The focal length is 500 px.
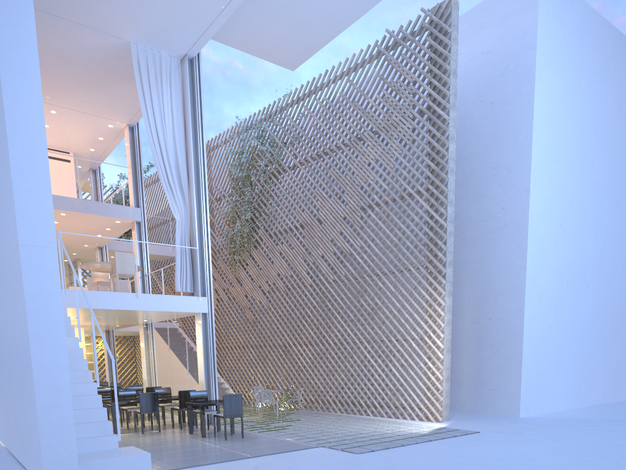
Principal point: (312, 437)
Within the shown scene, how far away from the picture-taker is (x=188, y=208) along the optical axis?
5.31 meters

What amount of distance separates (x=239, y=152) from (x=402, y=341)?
4.18 m

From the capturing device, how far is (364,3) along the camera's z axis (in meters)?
4.65

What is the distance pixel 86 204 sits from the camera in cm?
628

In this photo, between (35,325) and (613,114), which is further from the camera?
(613,114)

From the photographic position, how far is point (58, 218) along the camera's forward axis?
647 cm

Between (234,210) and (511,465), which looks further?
(234,210)

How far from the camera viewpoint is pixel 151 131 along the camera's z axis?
4.99 m

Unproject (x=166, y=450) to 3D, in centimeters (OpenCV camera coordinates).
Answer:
(-120, 11, 414)

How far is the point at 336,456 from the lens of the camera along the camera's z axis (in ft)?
12.5

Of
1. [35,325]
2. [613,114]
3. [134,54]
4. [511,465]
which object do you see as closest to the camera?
[35,325]

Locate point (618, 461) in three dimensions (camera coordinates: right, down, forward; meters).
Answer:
(2.10, 0.16, 3.45)

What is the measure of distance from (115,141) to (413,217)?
447 cm

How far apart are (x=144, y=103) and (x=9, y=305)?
2960mm

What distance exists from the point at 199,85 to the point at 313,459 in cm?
419

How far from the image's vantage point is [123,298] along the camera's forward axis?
16.1 ft

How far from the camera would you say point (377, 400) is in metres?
7.66

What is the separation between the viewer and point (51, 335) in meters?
2.90

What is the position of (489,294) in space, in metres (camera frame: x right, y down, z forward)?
(2.09, -1.69, 5.96)

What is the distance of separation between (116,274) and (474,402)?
4343 millimetres

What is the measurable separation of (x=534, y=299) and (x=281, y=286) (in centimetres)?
331

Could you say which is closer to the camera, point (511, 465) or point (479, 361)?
point (511, 465)

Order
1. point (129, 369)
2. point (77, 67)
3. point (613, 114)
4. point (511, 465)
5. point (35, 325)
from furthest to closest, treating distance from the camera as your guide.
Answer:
point (129, 369) > point (613, 114) > point (77, 67) > point (511, 465) > point (35, 325)
